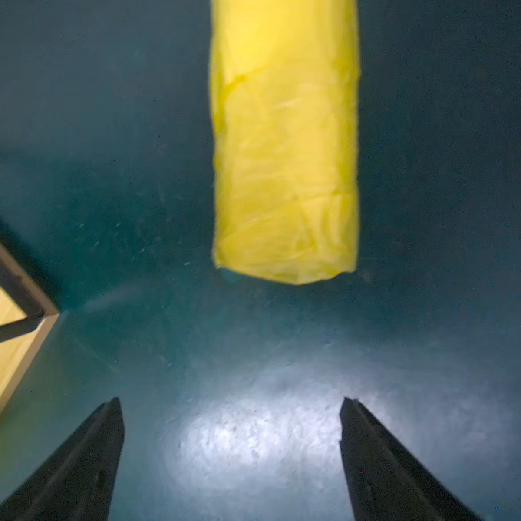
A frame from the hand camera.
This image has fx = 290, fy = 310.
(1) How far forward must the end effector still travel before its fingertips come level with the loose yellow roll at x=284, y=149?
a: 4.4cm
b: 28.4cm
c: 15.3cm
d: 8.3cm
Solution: a
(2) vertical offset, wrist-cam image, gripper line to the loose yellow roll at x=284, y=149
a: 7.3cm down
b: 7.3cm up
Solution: b
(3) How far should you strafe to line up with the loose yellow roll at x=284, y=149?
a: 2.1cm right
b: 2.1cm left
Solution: a
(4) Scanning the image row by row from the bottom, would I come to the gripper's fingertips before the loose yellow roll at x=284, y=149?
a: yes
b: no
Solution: a
